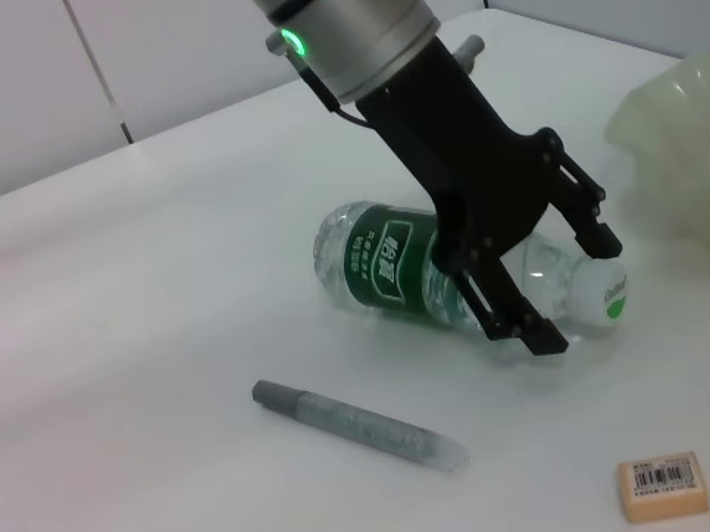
[request] Imagine someone sliding the eraser at <665, 487> over to the bottle at <371, 247>. Right or left, in the image?
[reply] Left.
[request] Considering the gripper fingers open to 2 centimeters, is the eraser at <665, 487> narrow enough to fit between them? (yes/no)
[reply] No.
[request] Which is it in the photo: is the bottle at <371, 247> up or down from the eraser at <665, 487>?
[reply] Up.
